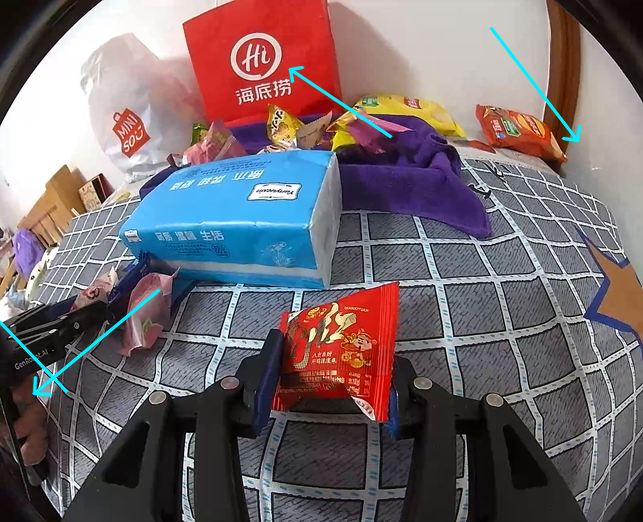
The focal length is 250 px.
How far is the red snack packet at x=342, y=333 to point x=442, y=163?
166 mm
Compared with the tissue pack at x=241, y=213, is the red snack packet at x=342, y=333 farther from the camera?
No
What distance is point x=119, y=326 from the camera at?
142 mm
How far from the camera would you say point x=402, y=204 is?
185 mm
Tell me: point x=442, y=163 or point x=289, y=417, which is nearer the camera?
Point x=289, y=417
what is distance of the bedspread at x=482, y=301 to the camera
128 mm
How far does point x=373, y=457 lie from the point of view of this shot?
83 mm
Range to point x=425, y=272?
149 mm
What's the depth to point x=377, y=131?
201 mm
